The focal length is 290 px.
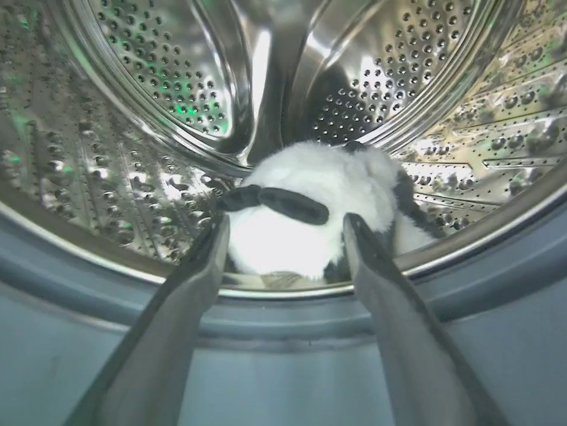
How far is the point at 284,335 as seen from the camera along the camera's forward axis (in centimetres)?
16.2

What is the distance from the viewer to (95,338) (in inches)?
5.79

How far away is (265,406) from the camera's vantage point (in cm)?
13.2

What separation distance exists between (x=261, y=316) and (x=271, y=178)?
101mm

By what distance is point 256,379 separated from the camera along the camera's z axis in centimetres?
14.4

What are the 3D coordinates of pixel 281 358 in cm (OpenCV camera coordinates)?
(-0.1, 7.5, 15.1)

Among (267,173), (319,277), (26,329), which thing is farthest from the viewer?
(267,173)

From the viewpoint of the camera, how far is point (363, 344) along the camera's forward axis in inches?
5.61

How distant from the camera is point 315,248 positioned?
0.190 metres

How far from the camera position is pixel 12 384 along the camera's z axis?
11.6cm

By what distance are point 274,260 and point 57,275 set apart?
12.3 cm

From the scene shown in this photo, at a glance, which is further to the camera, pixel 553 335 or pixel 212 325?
pixel 212 325

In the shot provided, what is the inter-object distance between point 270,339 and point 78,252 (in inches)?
4.79

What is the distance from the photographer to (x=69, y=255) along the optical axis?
16.7 cm

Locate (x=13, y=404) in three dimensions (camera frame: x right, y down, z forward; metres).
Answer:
(-0.105, 0.075, 0.111)

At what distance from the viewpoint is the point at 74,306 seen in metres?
0.153

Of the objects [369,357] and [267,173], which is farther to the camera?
[267,173]

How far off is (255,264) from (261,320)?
4.5cm

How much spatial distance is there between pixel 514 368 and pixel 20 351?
0.653 ft

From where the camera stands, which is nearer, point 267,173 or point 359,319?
point 359,319

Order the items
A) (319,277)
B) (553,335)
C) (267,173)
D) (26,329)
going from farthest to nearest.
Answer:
(267,173)
(319,277)
(26,329)
(553,335)

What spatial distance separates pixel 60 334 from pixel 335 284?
0.471 ft

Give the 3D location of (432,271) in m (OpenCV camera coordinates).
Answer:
(0.075, 0.030, 0.145)
